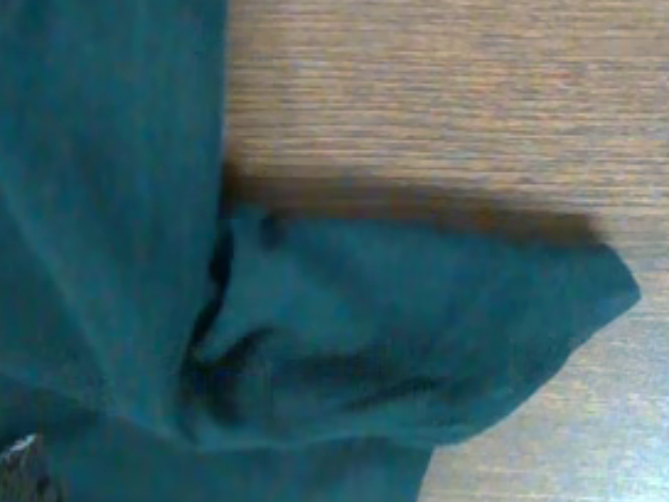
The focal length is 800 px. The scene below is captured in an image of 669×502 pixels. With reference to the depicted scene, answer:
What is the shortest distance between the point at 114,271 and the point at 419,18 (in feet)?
0.421

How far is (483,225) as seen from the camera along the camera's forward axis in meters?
0.255

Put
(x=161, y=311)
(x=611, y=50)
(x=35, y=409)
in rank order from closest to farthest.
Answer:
(x=611, y=50), (x=161, y=311), (x=35, y=409)

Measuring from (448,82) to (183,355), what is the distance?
12.2 centimetres

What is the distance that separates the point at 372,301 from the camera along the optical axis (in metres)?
0.262

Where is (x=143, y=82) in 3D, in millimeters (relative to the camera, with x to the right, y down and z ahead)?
(-61, -55, 265)

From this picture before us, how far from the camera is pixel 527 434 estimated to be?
259 mm

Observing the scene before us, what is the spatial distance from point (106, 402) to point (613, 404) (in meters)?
0.166

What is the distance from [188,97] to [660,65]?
152mm

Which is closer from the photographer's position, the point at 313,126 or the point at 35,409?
the point at 313,126

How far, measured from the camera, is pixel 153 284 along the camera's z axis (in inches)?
10.46

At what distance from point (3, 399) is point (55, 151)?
87 millimetres

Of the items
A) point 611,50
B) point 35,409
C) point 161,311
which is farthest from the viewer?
point 35,409

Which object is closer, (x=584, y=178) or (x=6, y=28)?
(x=584, y=178)

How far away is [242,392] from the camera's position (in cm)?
26.1

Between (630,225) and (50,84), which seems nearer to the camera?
(630,225)

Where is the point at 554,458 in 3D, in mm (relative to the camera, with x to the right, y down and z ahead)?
(72, 67, 258)

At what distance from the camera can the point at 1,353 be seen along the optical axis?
0.285m

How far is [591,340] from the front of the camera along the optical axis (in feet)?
0.828

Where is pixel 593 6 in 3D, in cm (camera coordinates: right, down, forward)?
(8.3, -7.8, 24.2)

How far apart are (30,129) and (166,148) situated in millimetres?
45

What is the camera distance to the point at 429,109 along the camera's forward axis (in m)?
0.255

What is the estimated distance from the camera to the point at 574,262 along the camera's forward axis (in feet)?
0.814
